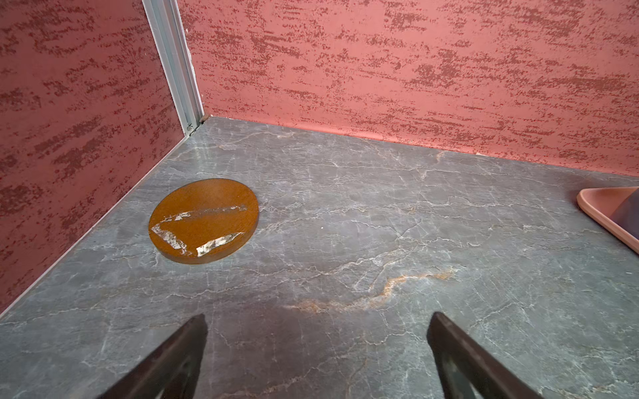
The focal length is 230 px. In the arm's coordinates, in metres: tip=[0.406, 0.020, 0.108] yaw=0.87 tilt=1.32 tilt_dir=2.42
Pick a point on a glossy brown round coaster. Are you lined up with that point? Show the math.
Glossy brown round coaster: pixel (203, 222)
Where the gripper would land if lowered vertically: (303, 387)
Offset right in the image ≈ -0.112 m
Offset up in the image ≈ 0.128 m
Image right, in the arm's axes = (cos(yaw), sin(yaw)) = (cos(0.87), sin(0.87)) = (0.645, 0.764)
Image up, in the arm's axes = (-sin(yaw), cos(yaw)) = (-0.764, 0.645)
Move = offset right × image right + offset up × image up = -0.112 × (0.645, 0.764) + 0.128 × (-0.764, 0.645) = (-0.170, -0.003) m
Goal = tip + move = (0.406, 0.020) + (-0.170, -0.003) = (0.236, 0.017) m
Length of the move = √((-0.170)² + (-0.003)²) = 0.170 m
Lined up (within 0.02 m)? 0.170 ≥ 0.02, so no
